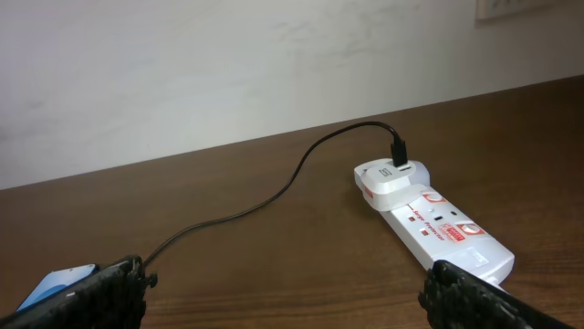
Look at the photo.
Who's closer to the camera, the point at column 208, row 316 or the point at column 480, row 81? Tell me briefly.
The point at column 208, row 316, by the look of it.
Distance from the point at column 265, row 272 to the point at column 480, row 81? Tell me briefly.
approx 21 inches
Which one is farther, camera-wise: the point at column 484, row 271 or the point at column 29, row 31? Tell me briefly.
The point at column 29, row 31 is the farther one.
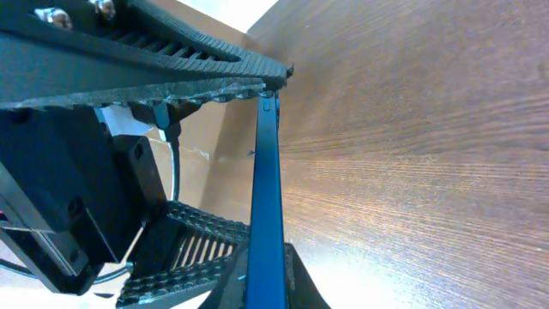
Who's closer to the camera, the point at column 262, row 288 or the point at column 509, row 143? Tell me briefly.
The point at column 262, row 288, by the look of it.
Distance from the point at column 407, row 266 to the point at column 262, row 288? Tell me briefly.
approx 9 inches
Which one is farther, camera-wise: the point at column 407, row 266 or the point at column 499, row 199? Tell me briefly.
The point at column 407, row 266 is the farther one.
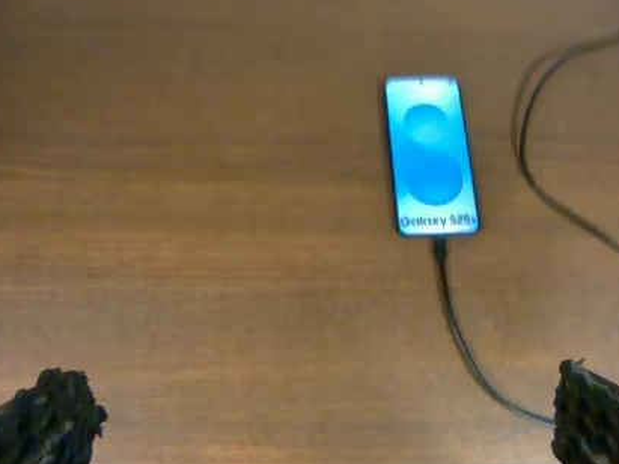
Distance from the point at column 576, row 259 to the point at column 410, row 6? Tell me briefly.
approx 12 inches
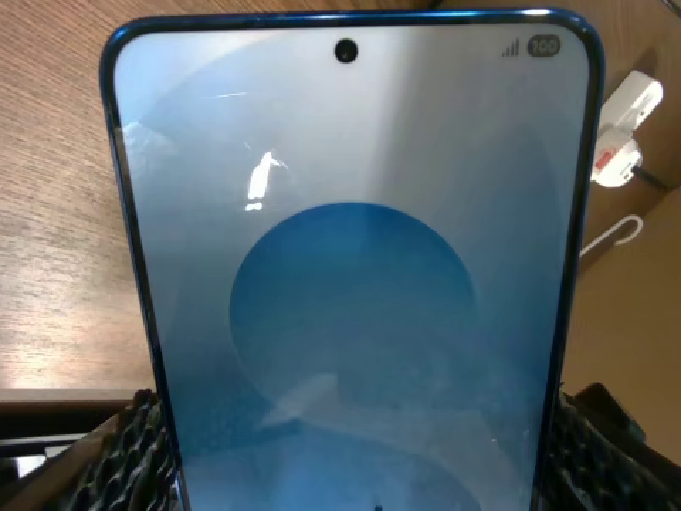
Distance from the point at column 54, row 165 to the point at column 335, row 362? Tell me briefly.
approx 8 inches
